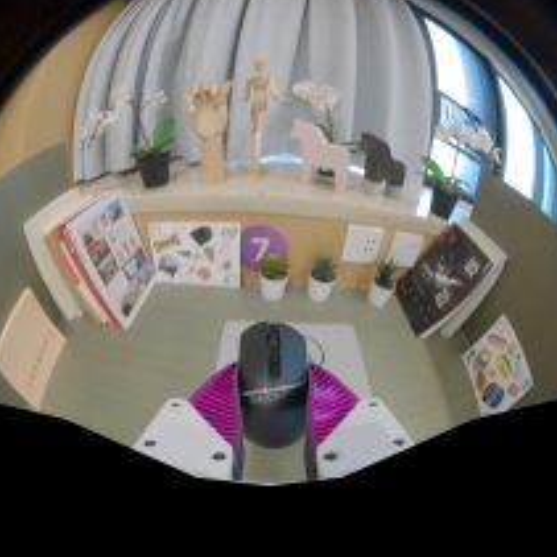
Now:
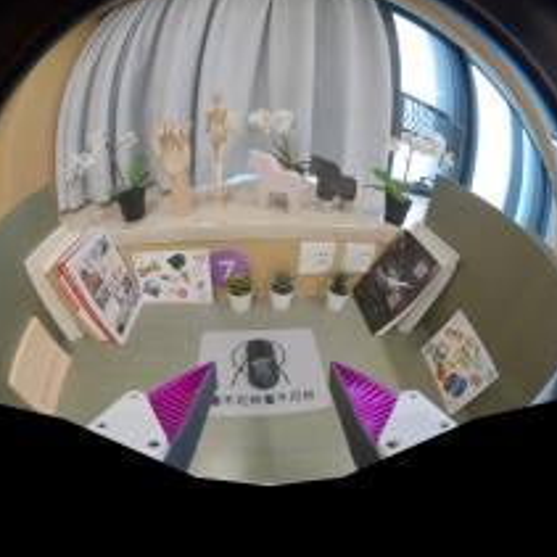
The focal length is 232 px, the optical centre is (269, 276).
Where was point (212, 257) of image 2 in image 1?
[244, 233]
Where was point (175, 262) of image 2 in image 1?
[199, 236]
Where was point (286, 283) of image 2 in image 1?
[328, 270]
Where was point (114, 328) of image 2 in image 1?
[119, 308]
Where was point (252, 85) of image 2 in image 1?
[292, 63]
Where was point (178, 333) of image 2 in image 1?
[195, 320]
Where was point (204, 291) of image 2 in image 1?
[230, 273]
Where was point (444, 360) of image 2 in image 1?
[485, 368]
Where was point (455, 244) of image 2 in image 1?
[503, 243]
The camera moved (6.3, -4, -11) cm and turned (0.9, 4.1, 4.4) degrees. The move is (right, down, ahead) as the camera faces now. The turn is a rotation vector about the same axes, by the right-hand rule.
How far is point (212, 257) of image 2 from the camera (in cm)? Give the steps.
Match in image 1: (244, 233)
Lens distortion: small
With the camera's turn undone = (244, 233) rotated by (-0.9, -4.1, -4.4) degrees = (224, 239)
Parallax in y = 239 - 257 = -18 px
Pixels from centre = 239 - 276 = -37 px
Depth = (focal length * move down - pixels from centre * move ahead) / parallax = (232 * (-4) - (-37) * (-11)) / (-18) = (-928 - 407) / (-18) = -1335 / (-18) = 74.2 cm
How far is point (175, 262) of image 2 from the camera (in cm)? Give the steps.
Match in image 1: (199, 236)
Lens distortion: too large to triangulate
Depth by eye: about 73.2 cm
